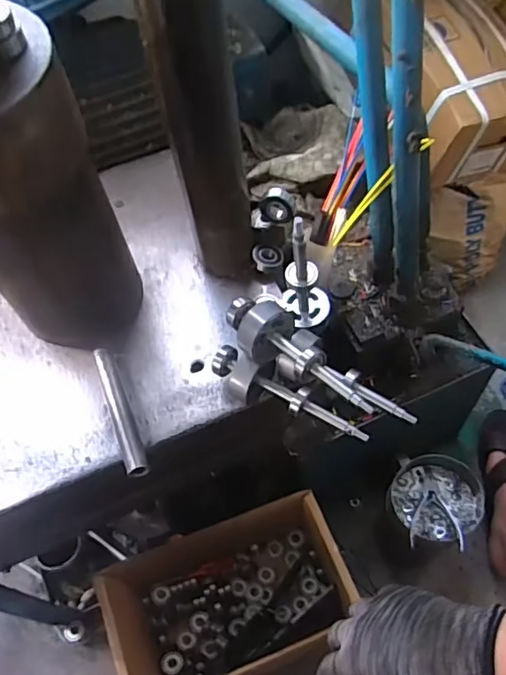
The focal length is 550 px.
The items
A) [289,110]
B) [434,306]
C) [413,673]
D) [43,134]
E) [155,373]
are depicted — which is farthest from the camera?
[289,110]

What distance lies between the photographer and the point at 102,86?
83.5cm

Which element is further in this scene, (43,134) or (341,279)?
(341,279)

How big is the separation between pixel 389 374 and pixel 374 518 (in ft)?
0.905

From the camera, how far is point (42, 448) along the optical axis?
1.796ft

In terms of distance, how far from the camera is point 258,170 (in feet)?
2.681

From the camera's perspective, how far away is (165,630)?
0.787 meters

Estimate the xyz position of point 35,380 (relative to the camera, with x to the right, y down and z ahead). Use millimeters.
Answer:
(-220, 51, 595)

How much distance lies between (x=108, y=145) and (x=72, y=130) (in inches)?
16.77

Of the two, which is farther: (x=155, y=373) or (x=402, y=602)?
(x=155, y=373)

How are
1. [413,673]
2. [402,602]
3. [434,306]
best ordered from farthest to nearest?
[434,306] → [402,602] → [413,673]

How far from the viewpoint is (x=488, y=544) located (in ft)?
2.742

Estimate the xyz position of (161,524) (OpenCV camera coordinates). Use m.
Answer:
(-0.146, 0.307, 0.868)

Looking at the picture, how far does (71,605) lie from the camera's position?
84.8 cm

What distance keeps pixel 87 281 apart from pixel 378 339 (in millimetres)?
349

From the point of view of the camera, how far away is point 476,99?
923 mm

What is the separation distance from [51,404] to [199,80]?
32.5cm

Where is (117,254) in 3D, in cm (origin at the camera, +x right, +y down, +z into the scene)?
(-12.8, -7.2, 58.0)

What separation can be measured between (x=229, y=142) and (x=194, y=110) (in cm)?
4.4

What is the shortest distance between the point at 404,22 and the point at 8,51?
29.3 centimetres

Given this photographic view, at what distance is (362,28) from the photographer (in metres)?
0.538

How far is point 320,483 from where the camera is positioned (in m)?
0.867

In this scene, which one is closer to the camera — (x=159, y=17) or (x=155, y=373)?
(x=159, y=17)
